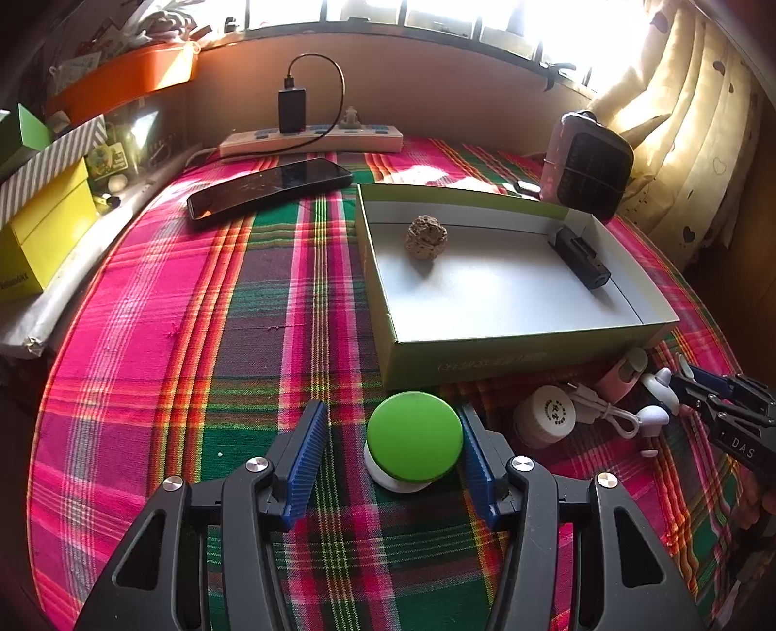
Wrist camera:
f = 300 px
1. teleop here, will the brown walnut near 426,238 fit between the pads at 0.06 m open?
Yes.
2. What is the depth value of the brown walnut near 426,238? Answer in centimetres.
Around 18.3 cm.
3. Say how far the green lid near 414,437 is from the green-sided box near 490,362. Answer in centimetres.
Around 5.6 cm.
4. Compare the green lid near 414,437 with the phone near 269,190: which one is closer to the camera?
The green lid.
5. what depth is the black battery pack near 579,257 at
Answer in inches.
Around 8.4 in.
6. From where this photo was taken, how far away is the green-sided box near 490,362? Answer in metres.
Around 0.130 m.
